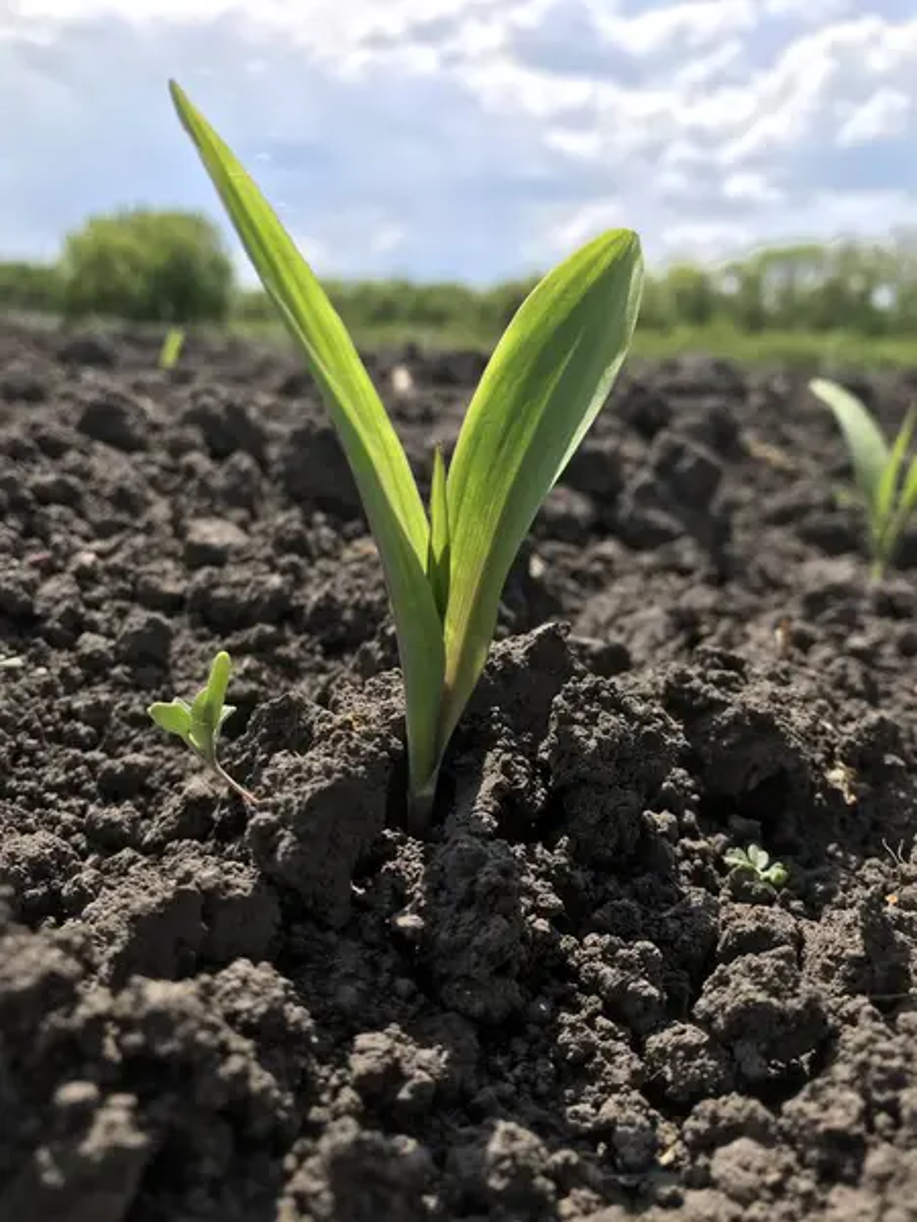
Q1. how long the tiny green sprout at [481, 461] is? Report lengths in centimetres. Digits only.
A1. 8.7

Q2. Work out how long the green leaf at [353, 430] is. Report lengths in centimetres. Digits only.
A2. 7.8

